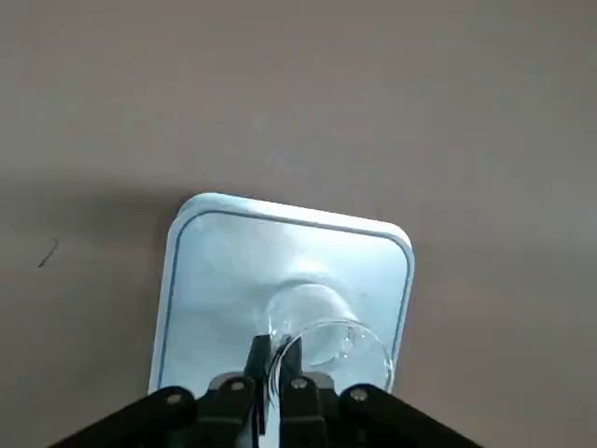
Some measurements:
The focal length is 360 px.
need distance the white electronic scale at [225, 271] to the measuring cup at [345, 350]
0.083 metres
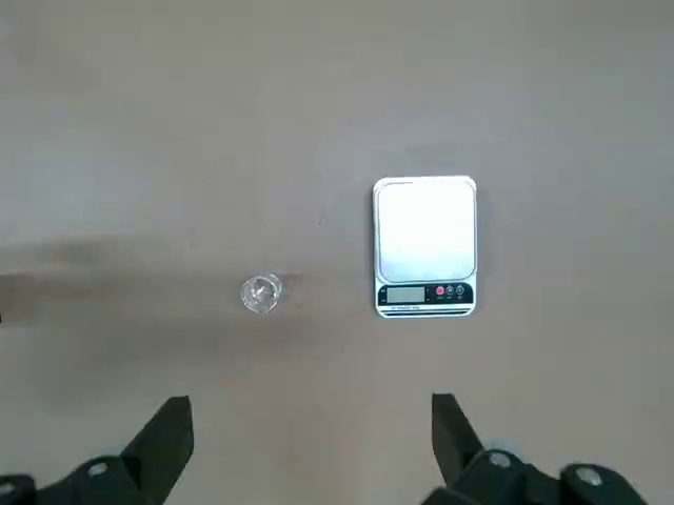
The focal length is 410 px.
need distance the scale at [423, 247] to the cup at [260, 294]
0.251 metres
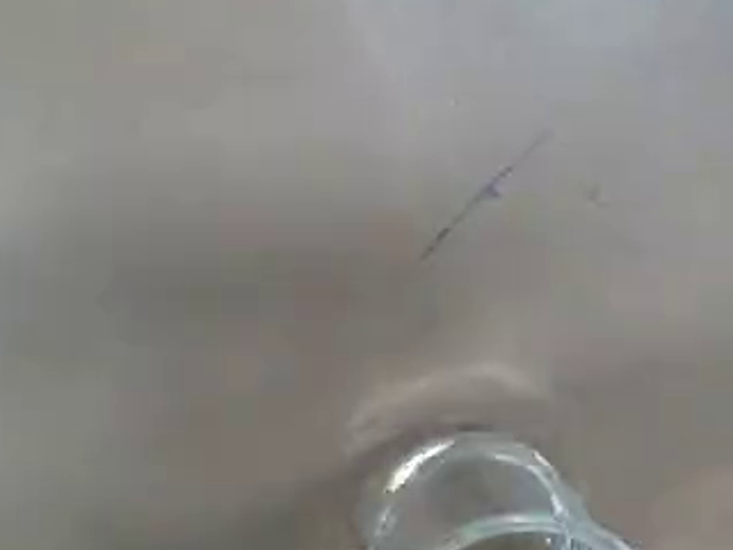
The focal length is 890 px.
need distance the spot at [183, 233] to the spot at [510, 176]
0.074 metres
